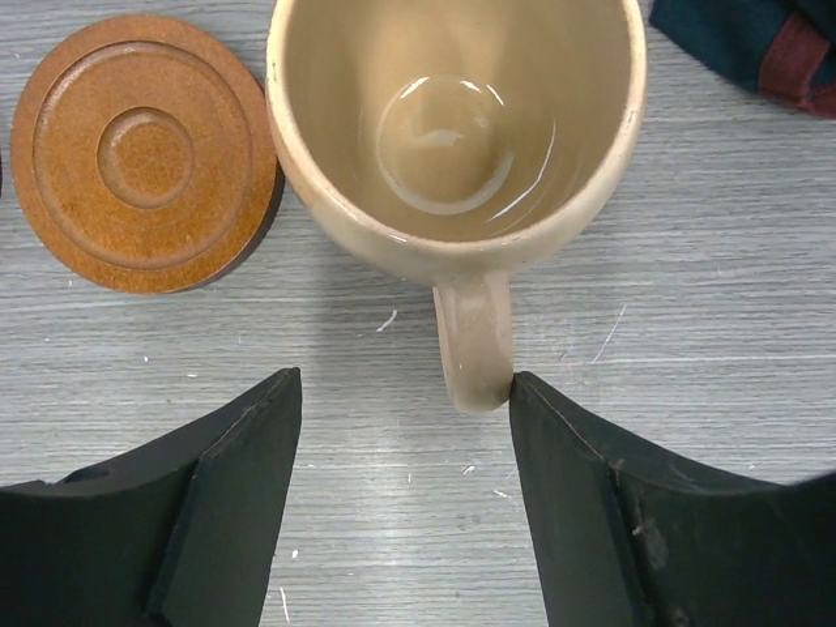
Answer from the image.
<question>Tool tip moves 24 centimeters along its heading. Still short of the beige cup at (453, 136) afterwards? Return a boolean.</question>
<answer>False</answer>
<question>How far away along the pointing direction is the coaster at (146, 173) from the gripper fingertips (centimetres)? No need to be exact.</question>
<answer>Close to 10 centimeters.</answer>
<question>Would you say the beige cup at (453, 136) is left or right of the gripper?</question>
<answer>I'm going with right.</answer>
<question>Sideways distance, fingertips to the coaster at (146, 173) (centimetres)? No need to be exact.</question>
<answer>Roughly 11 centimeters left.</answer>
